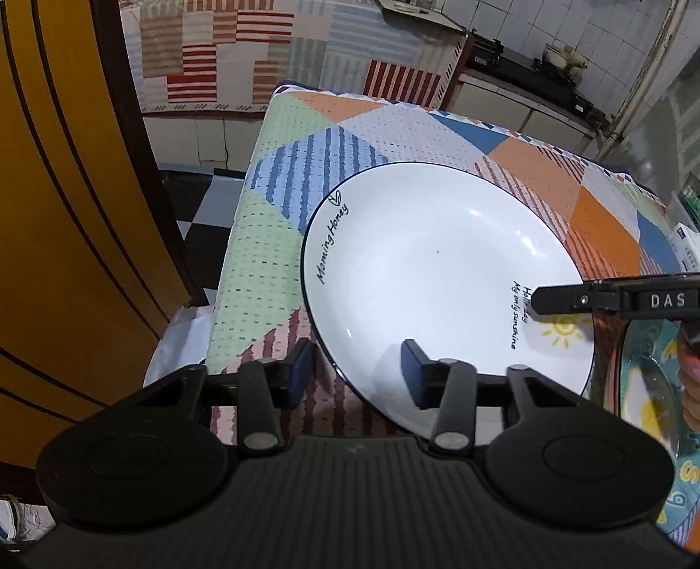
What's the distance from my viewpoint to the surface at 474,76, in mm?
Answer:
951 millimetres.
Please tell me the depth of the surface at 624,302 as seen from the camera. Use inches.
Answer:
4.9 inches.
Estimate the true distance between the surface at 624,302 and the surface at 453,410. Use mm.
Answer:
125 millimetres.
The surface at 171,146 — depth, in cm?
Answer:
109.9 centimetres.
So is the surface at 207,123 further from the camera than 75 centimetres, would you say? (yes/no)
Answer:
Yes.
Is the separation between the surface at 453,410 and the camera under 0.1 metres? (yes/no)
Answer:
Yes.
